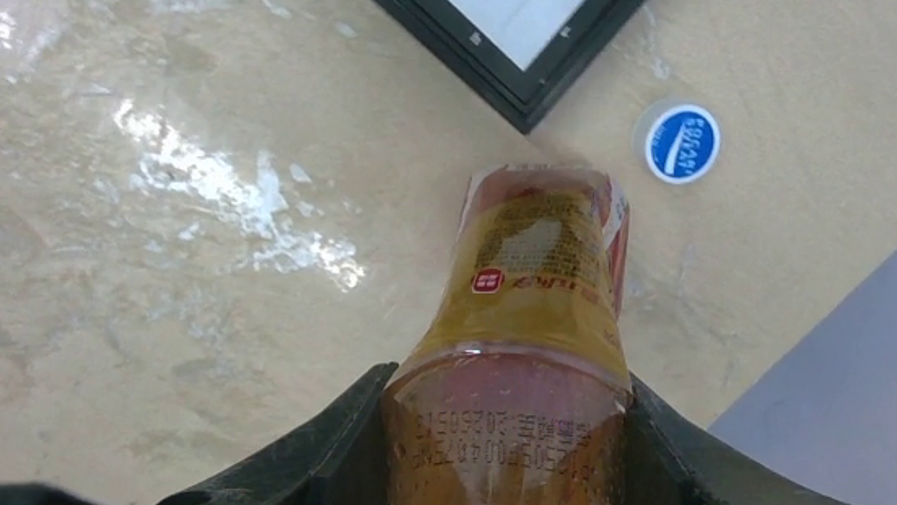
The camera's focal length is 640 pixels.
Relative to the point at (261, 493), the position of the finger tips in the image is higher.
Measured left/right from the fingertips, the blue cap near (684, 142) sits 0.065 m right.
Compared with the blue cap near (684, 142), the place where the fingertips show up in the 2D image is lower.
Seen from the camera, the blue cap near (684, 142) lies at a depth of 0.234 m.
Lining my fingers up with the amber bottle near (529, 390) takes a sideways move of 0.005 m right.
